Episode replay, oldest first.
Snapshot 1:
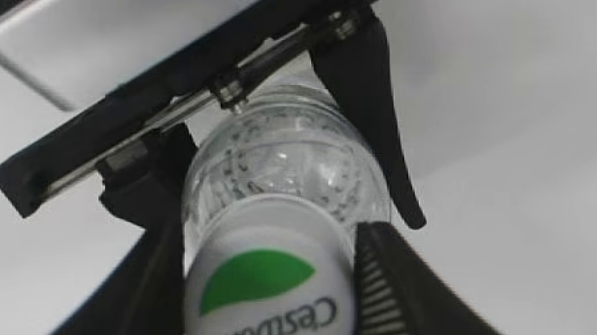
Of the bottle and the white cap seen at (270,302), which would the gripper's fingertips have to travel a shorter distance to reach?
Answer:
The white cap
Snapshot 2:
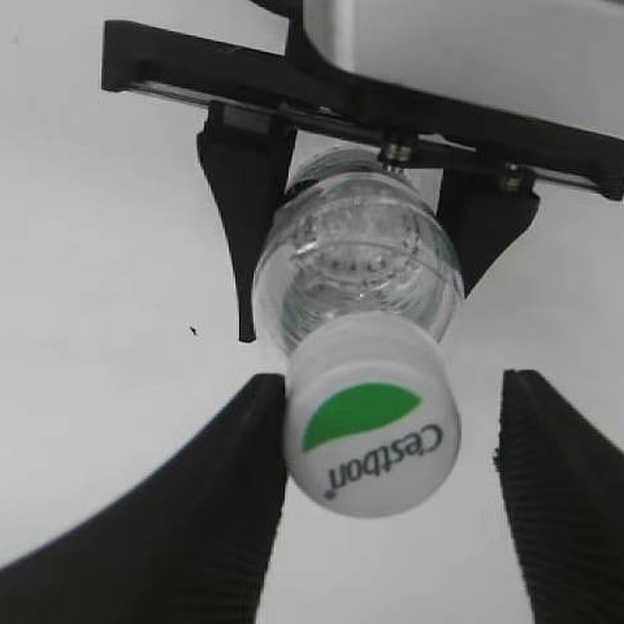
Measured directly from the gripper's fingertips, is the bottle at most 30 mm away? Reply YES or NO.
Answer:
NO
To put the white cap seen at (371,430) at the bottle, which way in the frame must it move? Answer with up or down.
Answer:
Up
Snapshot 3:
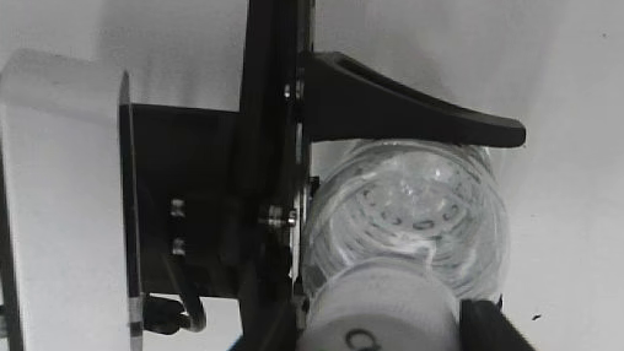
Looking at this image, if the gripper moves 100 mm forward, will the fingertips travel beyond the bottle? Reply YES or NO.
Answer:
YES
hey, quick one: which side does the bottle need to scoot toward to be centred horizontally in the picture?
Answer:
Left
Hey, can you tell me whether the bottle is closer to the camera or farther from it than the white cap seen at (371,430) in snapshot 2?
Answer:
Farther
